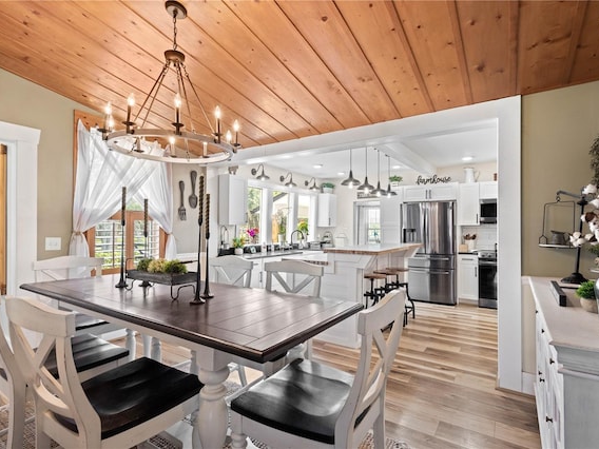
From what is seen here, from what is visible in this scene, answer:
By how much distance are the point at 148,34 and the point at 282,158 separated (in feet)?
6.63

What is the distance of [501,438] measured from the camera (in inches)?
77.8

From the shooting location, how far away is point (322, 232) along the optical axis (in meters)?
7.84

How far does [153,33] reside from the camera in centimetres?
231

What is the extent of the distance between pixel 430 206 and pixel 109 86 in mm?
5073

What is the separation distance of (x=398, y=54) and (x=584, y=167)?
5.20 ft

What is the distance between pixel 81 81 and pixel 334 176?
537 cm

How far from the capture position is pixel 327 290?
3.79m

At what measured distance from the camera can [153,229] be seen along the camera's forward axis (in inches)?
172

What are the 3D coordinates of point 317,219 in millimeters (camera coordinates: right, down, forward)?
(433, -110, 7548)

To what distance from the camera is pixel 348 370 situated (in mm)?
2911

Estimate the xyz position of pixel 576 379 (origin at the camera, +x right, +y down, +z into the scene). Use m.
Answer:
(0.86, 0.48, 1.00)

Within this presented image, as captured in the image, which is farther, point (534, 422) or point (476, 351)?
point (476, 351)

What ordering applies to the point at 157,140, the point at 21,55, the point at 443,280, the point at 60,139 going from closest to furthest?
the point at 21,55
the point at 60,139
the point at 157,140
the point at 443,280

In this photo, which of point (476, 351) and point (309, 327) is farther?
point (476, 351)

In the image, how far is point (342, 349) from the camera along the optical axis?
11.3 feet

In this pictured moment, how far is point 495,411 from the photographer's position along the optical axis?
7.45 ft

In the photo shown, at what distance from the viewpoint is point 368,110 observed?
2.98 m

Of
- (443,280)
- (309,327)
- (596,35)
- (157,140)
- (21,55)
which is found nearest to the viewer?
(309,327)

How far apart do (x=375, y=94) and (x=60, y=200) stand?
11.2 feet

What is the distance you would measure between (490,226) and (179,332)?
19.9 ft

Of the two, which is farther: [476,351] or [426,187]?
[426,187]

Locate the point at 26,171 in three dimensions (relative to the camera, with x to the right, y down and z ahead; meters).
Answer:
(-2.72, -0.53, 3.27)
